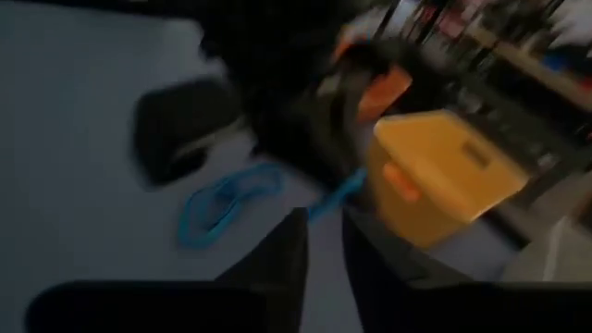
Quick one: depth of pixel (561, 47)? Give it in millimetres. around 2341 millimetres
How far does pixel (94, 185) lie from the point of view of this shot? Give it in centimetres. around 24.4 centimetres
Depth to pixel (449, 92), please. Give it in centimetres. around 237.7 centimetres
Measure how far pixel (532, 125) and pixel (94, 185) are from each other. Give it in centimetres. around 285.4 centimetres
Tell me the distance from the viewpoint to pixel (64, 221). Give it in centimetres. around 21.6 centimetres
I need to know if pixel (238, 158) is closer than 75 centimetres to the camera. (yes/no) yes
